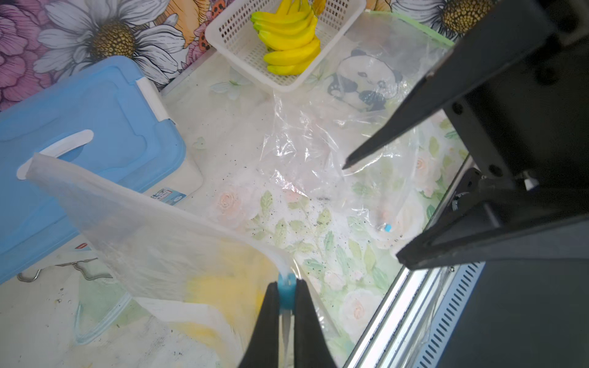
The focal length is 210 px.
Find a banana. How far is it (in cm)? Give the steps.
Location: (293, 56)
Endpoints: (268, 63), (320, 46)
Size in pixels = √((320 - 268)² + (63 - 46)²) = 55 px
Physical size ≈ 13.8 cm
Depth = focal length × physical size / size in pixels = 210 × 13.8 / 55 = 52.7 cm
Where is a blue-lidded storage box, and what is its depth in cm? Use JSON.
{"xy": [101, 111], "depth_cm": 34.1}
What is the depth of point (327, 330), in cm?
40.2
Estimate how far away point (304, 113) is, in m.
0.544
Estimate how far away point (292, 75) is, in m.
0.572
